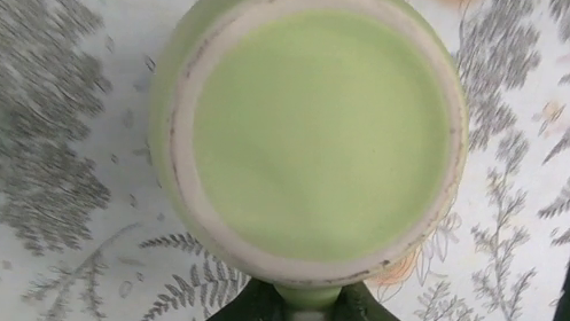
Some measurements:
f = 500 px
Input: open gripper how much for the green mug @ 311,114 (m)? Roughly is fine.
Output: About 0.06 m.
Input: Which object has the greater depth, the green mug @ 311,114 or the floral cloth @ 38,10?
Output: It's the floral cloth.
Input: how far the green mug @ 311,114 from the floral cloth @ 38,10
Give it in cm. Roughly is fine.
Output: Best guess: 18 cm.
